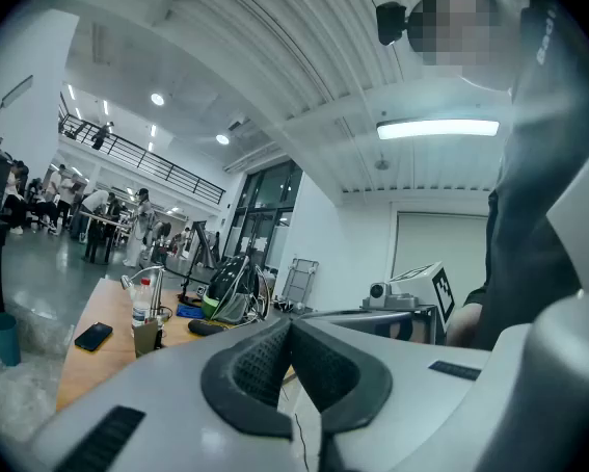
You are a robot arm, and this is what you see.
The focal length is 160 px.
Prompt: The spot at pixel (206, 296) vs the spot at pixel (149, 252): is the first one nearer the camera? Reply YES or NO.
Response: YES

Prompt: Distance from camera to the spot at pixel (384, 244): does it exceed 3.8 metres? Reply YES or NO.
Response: NO

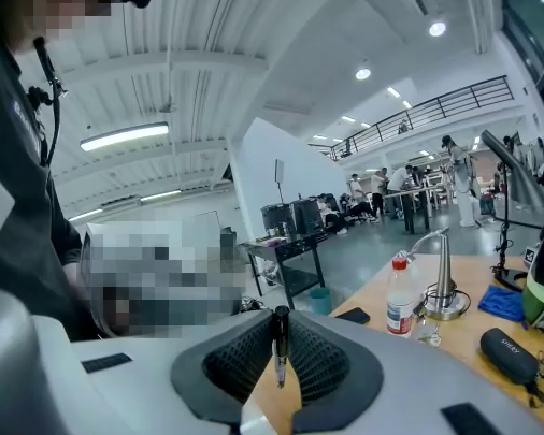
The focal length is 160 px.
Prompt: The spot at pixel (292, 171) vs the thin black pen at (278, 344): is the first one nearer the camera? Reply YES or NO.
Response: NO

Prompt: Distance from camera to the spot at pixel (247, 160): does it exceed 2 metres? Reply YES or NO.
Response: YES

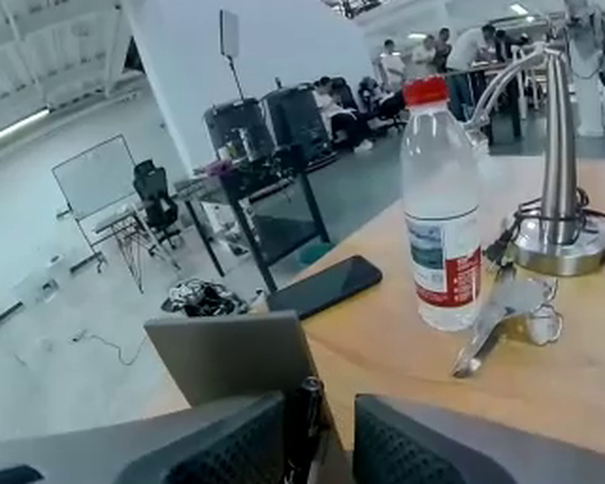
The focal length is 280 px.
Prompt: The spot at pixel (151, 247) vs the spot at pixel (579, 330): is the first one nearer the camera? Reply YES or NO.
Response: NO

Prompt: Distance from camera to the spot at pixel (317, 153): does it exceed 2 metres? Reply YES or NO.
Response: YES

